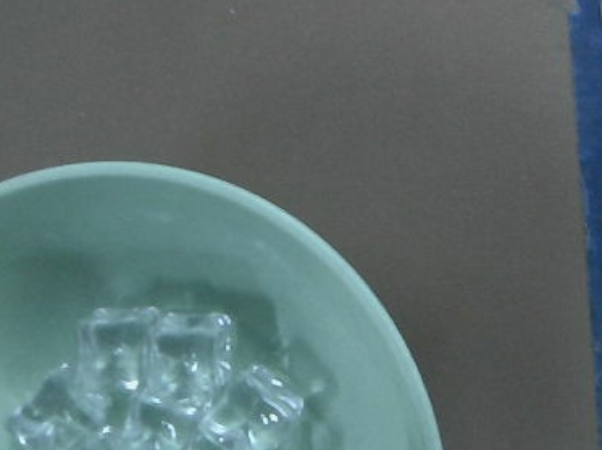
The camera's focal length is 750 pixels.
What's the depth to the ice at column 189, row 354?
=> 0.196 m
How broad is the ice at column 189, row 354?
=> 0.021 m
